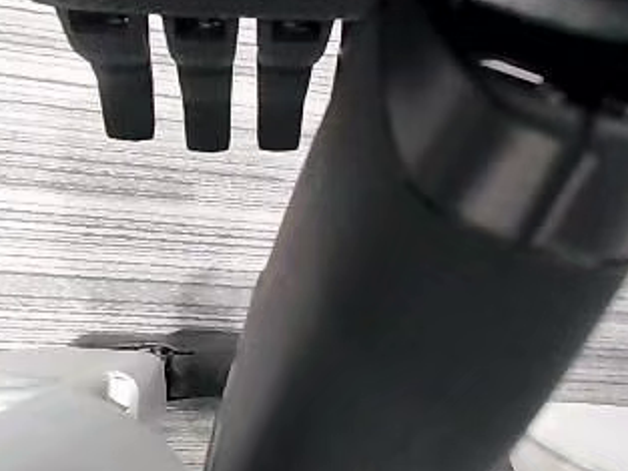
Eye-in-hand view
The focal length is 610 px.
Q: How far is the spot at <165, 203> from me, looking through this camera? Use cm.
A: About 65.8 centimeters from the camera.
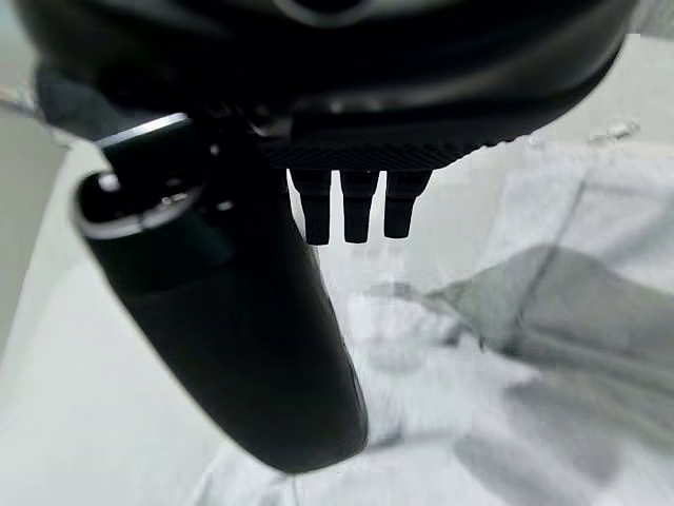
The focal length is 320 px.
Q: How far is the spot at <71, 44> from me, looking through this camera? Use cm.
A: About 5.1 centimeters from the camera.
